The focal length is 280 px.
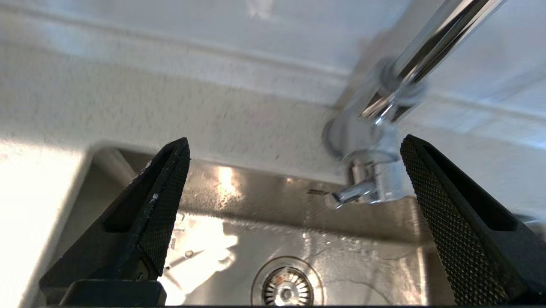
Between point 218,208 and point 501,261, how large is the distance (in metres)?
0.42

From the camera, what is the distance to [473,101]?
33.7 centimetres

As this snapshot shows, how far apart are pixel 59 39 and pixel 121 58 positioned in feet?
0.20

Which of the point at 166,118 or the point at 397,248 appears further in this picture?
the point at 397,248

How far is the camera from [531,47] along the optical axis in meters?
0.26

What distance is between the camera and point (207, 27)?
0.890 ft

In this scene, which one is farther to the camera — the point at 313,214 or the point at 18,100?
the point at 313,214

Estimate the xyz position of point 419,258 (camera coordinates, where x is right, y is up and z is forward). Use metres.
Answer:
(0.269, -0.192, 0.509)

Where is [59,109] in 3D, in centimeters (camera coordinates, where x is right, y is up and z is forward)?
(-23.0, 4.8, 30.0)

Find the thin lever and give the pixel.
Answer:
(347, 198)

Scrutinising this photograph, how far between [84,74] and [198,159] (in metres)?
0.16

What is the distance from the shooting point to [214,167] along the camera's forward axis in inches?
12.66

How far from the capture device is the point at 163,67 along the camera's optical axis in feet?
1.07

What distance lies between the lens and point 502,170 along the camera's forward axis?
38.0cm

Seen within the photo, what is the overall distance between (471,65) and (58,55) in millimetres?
452

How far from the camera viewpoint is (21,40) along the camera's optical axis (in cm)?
30.4

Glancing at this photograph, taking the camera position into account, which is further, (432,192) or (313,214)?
(313,214)

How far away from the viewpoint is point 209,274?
45.7cm
